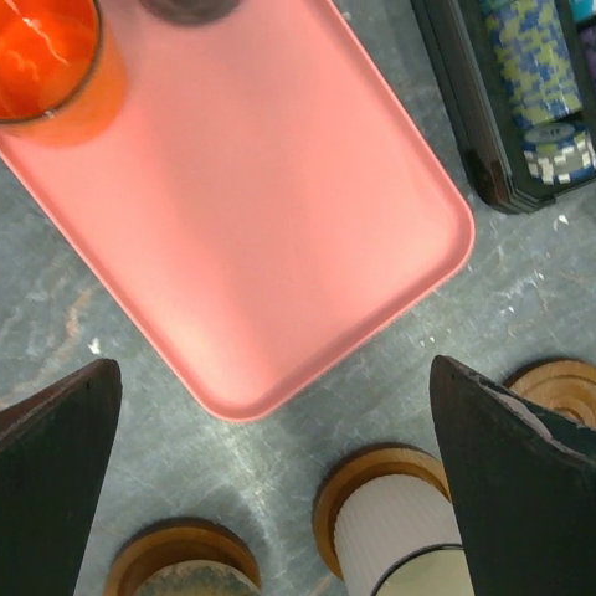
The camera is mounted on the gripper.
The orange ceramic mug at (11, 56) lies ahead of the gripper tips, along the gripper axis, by 23.8 cm.
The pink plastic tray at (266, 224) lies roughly 21.6 cm from the fingertips.
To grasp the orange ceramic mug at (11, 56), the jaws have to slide left.
